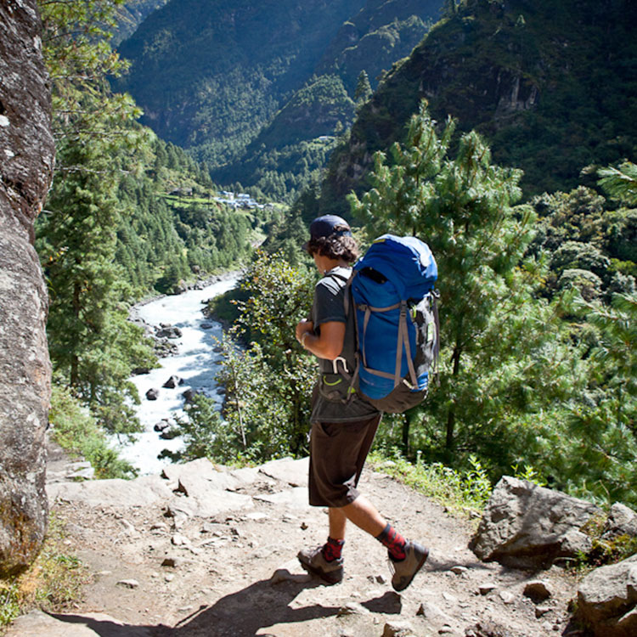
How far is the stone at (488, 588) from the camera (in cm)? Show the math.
Endpoints: (479, 593), (494, 584)
True span ≈ 9.8 cm
Apparent span = sqrt((494 - 479)^2 + (593 - 584)^2) = 17 px
Focal length ≈ 470 px
Depth = focal length * true span / apparent span = 470 * 9.8 / 17 = 270.9 cm
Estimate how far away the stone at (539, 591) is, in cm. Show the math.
Endpoints: (522, 591), (552, 591)
True span ≈ 15.2 cm
Apparent span = 552 - 522 = 30 px
Depth = focal length * true span / apparent span = 470 * 15.2 / 30 = 238.1 cm
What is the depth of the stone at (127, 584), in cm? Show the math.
Endpoints: (117, 583), (138, 585)
True span ≈ 11.9 cm
Apparent span = sqrt((138 - 117)^2 + (585 - 583)^2) = 21 px
Depth = focal length * true span / apparent span = 470 * 11.9 / 21 = 266.3 cm
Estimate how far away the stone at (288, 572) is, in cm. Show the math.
Endpoints: (270, 578), (311, 578)
True span ≈ 23.2 cm
Apparent span = 311 - 270 = 41 px
Depth = focal length * true span / apparent span = 470 * 23.2 / 41 = 266.0 cm
